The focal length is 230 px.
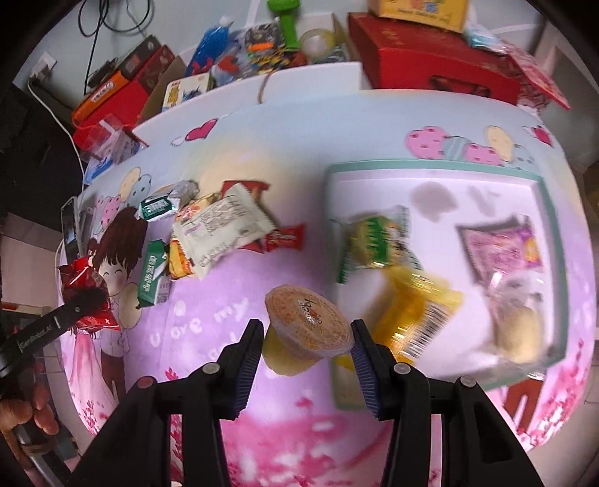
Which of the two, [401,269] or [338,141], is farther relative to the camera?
[338,141]

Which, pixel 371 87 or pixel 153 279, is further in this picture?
pixel 371 87

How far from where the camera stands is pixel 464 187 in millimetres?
201

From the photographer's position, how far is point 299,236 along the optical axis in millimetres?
219

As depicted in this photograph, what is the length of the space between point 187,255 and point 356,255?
0.519 feet

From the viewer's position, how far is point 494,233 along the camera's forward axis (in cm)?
16.1

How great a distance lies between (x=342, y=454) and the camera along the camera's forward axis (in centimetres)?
17.8

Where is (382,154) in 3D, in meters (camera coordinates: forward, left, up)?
(0.231, -0.090, 0.124)

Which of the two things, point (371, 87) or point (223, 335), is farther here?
point (371, 87)

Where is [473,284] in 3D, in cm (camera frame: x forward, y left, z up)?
(18.4, -16.9, -2.0)

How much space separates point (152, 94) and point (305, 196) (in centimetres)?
43.9

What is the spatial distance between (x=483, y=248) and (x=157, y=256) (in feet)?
1.076

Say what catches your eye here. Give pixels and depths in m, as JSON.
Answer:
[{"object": "teal-rimmed tray", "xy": [431, 165], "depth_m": 0.195}]

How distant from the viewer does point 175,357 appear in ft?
0.748

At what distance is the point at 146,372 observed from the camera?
0.231 meters

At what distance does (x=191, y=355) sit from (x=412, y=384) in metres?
0.238

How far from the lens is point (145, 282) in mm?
207

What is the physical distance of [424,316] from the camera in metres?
0.148
